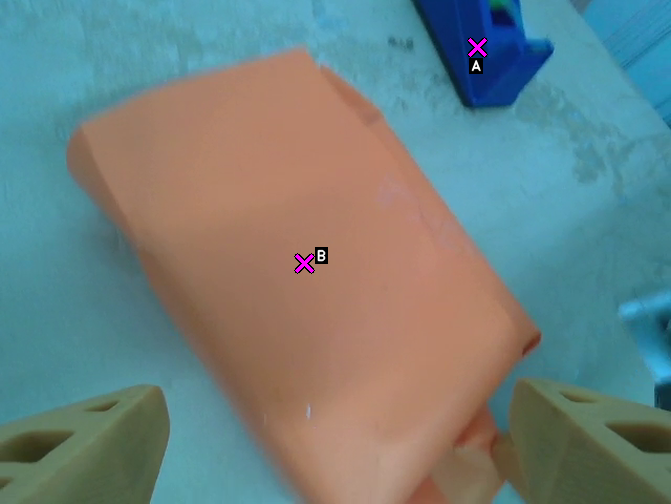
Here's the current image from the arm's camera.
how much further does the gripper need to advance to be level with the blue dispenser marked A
33.3 cm

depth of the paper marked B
18.6 cm

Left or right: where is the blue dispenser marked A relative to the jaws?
right

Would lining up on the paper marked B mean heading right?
no

